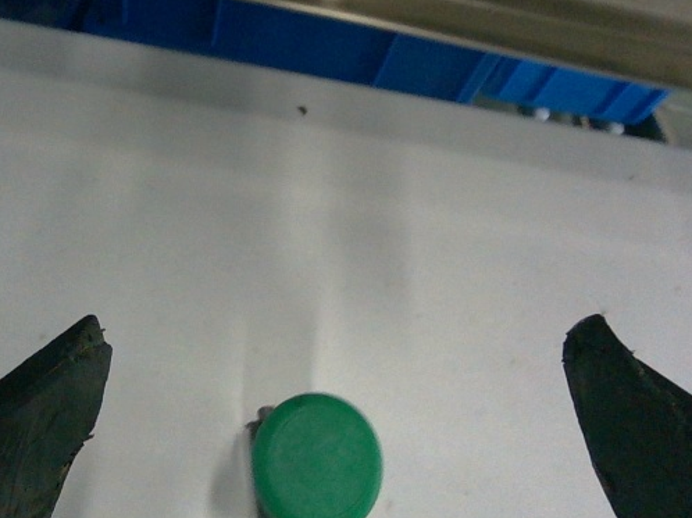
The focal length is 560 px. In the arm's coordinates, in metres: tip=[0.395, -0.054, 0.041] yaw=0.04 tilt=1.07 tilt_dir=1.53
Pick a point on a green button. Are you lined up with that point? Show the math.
Green button: at (316, 461)
Going straight down, the gripper lands at: (285, 410)
Error right in the picture ≈ 0.009 m
Error up in the picture ≈ -0.013 m
Picture right, in the arm's axes = (cos(yaw), sin(yaw)) = (cos(0.04), sin(0.04)) = (0.999, 0.040)
Picture up, in the arm's axes = (-sin(yaw), cos(yaw)) = (-0.040, 0.999)
Move = error right * picture right + error up * picture up = 0.009 * (0.999, 0.040) + (-0.013) * (-0.040, 0.999) = (0.010, -0.013) m
Goal = tip + move = (0.395, -0.054) + (0.010, -0.013) = (0.405, -0.067) m
Length of the move = sqrt(0.010^2 + (-0.013)^2) = 0.016 m
Lined up (within 0.02 m)? 0.016 < 0.02, so yes
